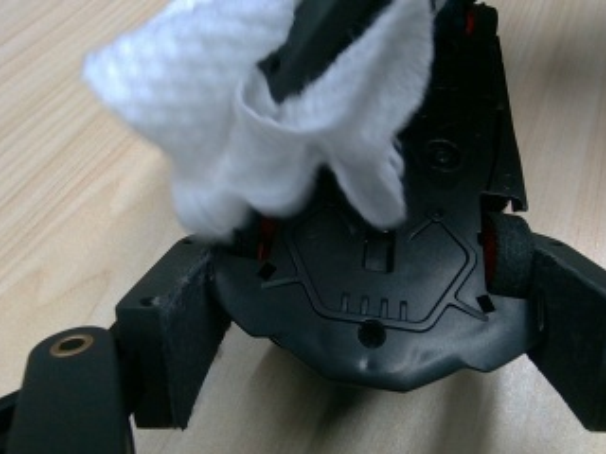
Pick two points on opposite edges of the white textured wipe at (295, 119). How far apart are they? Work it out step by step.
Real size ≈ 4.6 cm
Opposite edges: (124, 119), (408, 119)
Size in the image = 408 − 124 = 284 px
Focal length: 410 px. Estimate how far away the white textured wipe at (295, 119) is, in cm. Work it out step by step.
Depth = focal length × real size ÷ size in the image = 410 × 4.6 ÷ 284 = 6.6 cm
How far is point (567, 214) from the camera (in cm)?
13.4
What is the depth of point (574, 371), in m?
0.068
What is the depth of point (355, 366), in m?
0.067
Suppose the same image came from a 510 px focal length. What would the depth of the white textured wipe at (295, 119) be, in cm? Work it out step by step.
Depth = focal length × real size ÷ size in the image = 510 × 4.6 ÷ 284 = 8.3 cm
